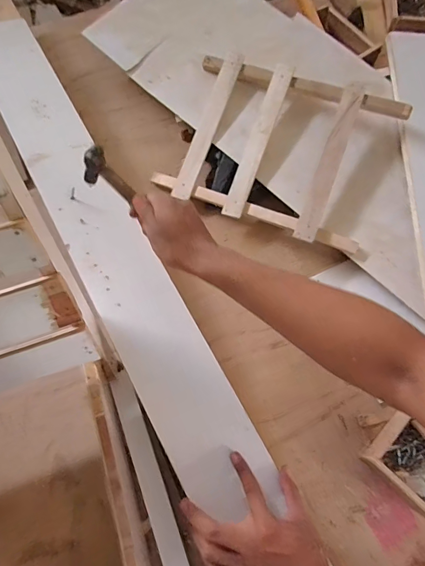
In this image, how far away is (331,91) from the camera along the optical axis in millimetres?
630

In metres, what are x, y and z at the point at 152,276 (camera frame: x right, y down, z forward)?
(-0.090, -0.010, 0.544)

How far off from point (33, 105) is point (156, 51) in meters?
0.26

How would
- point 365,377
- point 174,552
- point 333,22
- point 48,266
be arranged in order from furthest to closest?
point 333,22 > point 174,552 > point 48,266 > point 365,377

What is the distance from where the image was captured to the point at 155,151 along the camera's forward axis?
2.290 feet

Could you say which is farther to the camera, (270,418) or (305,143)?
(305,143)

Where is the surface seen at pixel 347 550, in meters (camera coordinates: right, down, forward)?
(0.180, 0.357, 0.478)

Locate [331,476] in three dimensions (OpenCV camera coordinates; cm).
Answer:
(16.9, 27.7, 51.2)

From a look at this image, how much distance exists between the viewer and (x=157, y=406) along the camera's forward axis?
486mm

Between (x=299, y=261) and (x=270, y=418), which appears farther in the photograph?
(x=299, y=261)

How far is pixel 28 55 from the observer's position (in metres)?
0.67

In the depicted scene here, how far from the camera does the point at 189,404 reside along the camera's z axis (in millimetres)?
498

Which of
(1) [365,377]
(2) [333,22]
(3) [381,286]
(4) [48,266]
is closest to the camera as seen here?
(1) [365,377]

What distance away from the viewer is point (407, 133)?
62.7 cm

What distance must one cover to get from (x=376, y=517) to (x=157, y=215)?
1.650ft

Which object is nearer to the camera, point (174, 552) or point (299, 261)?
point (174, 552)

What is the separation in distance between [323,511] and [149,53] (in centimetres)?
83.4

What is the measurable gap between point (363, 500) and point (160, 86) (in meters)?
0.78

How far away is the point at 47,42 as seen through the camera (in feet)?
2.70

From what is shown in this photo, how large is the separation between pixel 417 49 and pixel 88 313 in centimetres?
70.5

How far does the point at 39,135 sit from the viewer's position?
616 millimetres

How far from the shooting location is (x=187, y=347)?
519 mm

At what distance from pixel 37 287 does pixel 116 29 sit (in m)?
0.60
